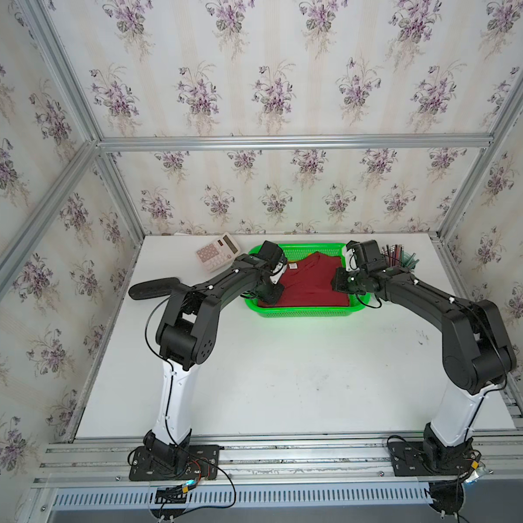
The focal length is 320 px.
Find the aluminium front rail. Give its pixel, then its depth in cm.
(519, 456), 77.2 cm
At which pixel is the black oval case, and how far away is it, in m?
(150, 288), 1.032 m
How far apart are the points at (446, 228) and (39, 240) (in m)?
1.291
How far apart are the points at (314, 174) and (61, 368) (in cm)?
93.4
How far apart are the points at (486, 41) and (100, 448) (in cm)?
138.5
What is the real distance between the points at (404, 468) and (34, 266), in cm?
98.3
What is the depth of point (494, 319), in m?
0.513
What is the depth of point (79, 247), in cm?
92.1
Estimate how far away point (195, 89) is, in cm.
88.2
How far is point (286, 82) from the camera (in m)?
0.871
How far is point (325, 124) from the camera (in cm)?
96.1
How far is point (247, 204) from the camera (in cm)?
117.0
